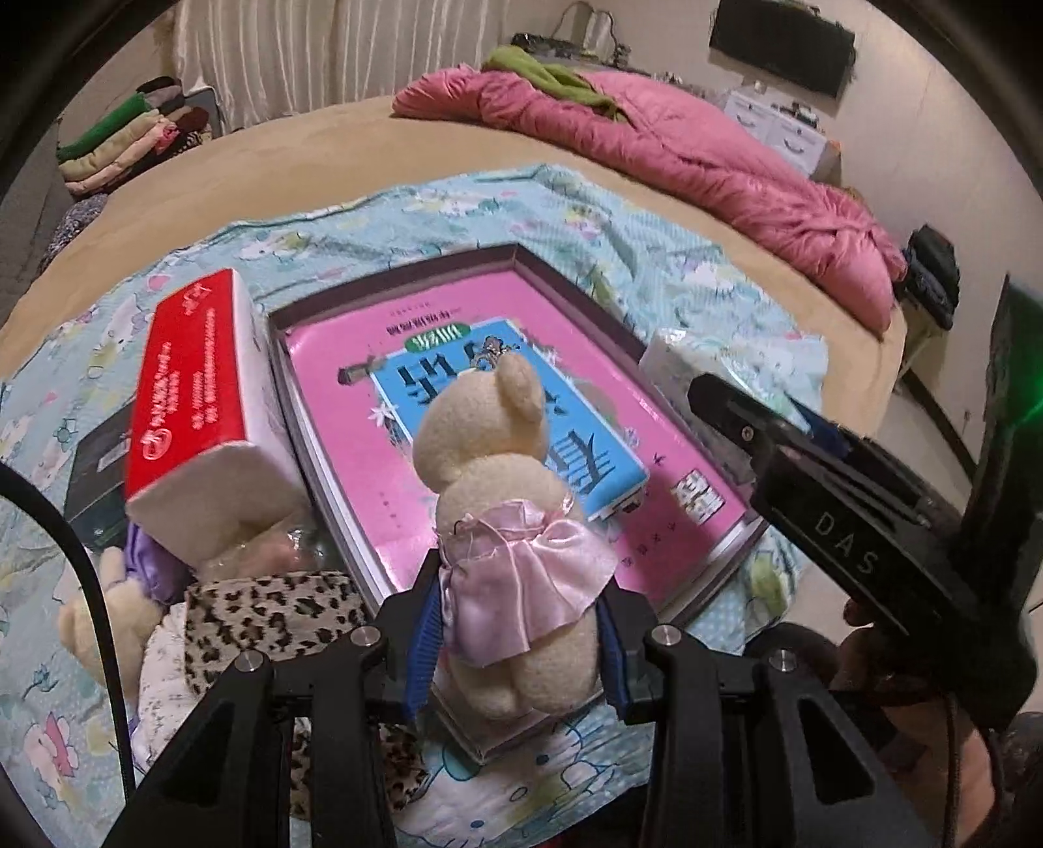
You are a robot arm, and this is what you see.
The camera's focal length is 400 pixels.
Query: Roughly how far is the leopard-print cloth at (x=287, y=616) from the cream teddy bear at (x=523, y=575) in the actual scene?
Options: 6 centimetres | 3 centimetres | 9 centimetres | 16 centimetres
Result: 9 centimetres
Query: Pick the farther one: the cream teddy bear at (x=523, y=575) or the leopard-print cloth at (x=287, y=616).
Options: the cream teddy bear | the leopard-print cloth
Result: the leopard-print cloth
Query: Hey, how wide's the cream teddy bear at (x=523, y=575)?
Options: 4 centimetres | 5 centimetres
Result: 4 centimetres
